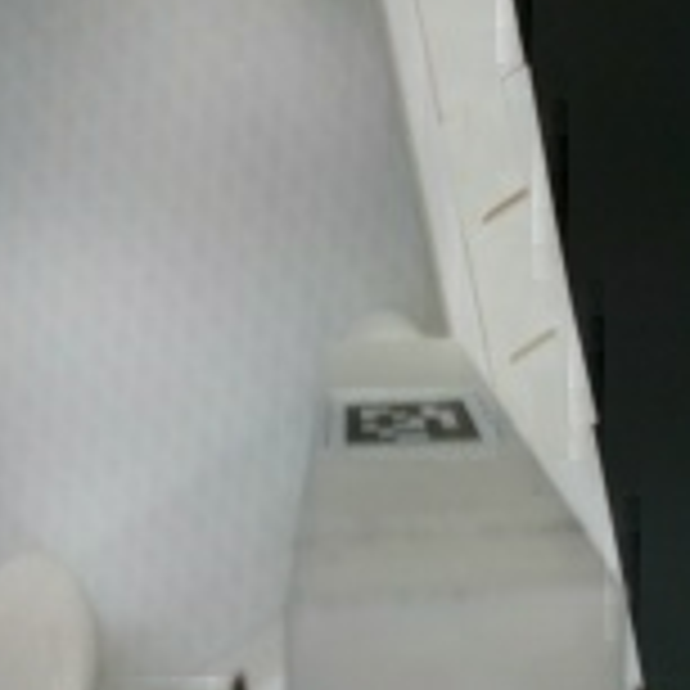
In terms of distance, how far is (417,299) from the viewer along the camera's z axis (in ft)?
0.63

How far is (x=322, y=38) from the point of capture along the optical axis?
0.19 metres

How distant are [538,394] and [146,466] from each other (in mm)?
103

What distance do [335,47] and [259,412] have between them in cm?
5.8

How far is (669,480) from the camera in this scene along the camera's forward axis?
196mm

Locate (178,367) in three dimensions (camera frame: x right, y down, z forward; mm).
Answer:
(-44, 3, 193)

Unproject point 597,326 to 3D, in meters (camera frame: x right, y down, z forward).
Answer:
(0.070, -0.003, 0.193)

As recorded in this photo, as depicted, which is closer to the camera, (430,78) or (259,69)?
(430,78)

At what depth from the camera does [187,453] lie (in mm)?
194

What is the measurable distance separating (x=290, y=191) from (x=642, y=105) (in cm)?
9.6

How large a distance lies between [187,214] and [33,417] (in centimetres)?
5.0

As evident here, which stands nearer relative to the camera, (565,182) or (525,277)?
(525,277)

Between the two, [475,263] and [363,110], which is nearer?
[475,263]

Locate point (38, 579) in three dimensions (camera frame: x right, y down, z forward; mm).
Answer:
(-77, 34, 186)

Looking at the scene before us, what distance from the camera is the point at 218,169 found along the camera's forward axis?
18.9cm

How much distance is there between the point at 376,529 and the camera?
82 mm

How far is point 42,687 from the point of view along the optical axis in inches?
6.57

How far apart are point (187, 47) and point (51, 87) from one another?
3.4 centimetres

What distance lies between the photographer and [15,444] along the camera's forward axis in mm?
194

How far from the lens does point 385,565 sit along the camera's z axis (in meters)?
0.07

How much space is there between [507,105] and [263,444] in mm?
82
